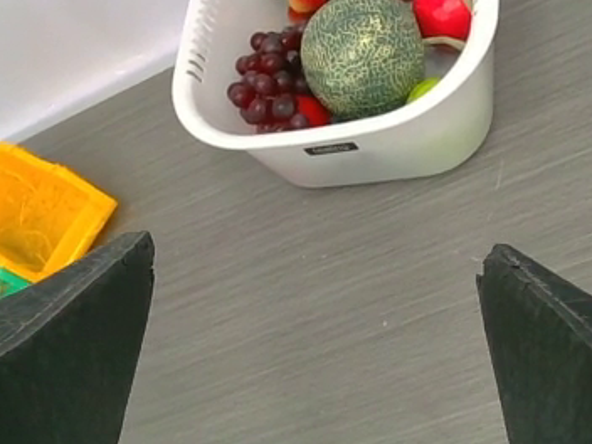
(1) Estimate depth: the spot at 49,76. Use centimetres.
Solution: Around 87.4 centimetres.
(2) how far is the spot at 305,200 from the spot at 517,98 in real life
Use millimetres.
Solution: It comes to 226 millimetres.
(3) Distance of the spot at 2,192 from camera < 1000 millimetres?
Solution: Yes.
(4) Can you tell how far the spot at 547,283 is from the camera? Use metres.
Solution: Depth: 0.115 metres.
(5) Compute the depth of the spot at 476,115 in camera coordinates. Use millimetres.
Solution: I'd say 536 millimetres.
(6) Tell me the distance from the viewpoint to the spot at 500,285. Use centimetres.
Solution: Roughly 13.5 centimetres from the viewpoint.
